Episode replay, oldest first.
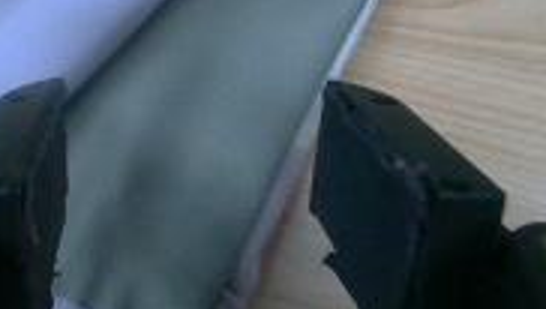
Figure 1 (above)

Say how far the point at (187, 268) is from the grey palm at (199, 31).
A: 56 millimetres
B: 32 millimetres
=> A
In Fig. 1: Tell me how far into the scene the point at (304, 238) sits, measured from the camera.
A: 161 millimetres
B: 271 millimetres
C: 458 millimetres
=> A
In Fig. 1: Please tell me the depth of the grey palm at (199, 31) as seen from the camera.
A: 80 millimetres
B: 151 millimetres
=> B
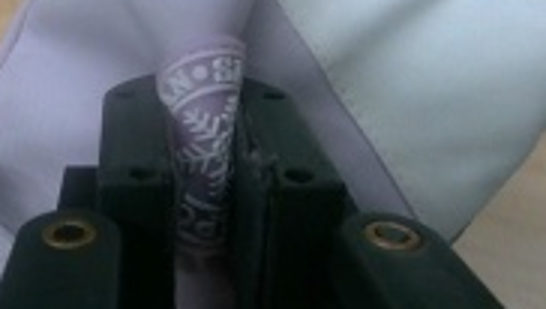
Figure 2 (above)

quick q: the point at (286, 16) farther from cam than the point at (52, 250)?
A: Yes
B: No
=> A
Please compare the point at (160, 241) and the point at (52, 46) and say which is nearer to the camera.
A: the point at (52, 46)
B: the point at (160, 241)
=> B
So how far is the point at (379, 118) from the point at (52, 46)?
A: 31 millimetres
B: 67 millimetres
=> B
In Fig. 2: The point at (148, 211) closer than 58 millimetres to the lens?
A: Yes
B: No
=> B
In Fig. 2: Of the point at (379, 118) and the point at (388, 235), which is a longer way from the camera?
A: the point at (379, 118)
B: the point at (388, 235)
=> A
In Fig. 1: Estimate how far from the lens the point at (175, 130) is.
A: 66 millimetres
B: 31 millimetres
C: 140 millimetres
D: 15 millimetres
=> C
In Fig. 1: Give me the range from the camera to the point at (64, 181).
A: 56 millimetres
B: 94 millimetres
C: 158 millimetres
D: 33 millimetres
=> B
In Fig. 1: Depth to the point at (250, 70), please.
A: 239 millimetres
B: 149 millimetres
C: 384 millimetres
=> B
